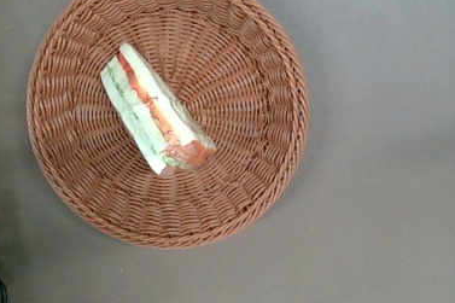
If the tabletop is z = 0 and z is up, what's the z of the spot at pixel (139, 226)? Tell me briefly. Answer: It's 0.040 m up.
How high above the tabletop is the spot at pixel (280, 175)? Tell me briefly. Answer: It's 0.054 m up.
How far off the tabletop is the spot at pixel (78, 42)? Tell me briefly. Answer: It's 0.029 m up.
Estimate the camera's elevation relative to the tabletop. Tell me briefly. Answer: The camera is at 0.533 m.
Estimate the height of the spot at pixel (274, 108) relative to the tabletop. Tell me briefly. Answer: Its height is 0.022 m.
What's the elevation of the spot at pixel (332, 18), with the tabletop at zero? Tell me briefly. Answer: It's 0.000 m up.
